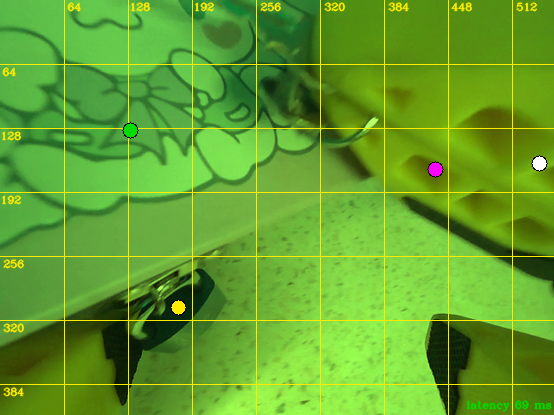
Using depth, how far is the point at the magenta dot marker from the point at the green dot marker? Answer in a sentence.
Taking depth into account, the point at the magenta dot marker and the point at the green dot marker are 5.4 cm apart.

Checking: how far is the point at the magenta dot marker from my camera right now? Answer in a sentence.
The point at the magenta dot marker has a depth from the camera of 6.4 cm.

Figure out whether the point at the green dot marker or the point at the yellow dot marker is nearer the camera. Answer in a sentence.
Between the point at the yellow dot marker and the point at the green dot marker, the lens is nearest to the point at the green dot marker.

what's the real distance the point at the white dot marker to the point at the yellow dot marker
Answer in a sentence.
The distance from the point at the white dot marker to the point at the yellow dot marker is 8.7 cm.

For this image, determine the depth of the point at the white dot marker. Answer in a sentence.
The camera is separated from the point at the white dot marker by 4.4 cm.

